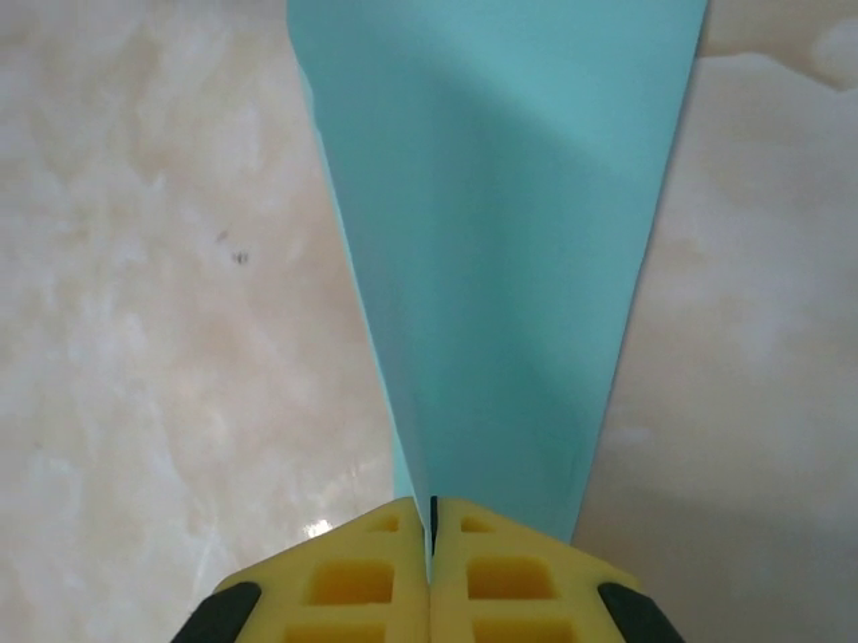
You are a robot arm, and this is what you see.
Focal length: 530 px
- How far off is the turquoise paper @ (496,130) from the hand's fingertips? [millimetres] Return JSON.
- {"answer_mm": 85}
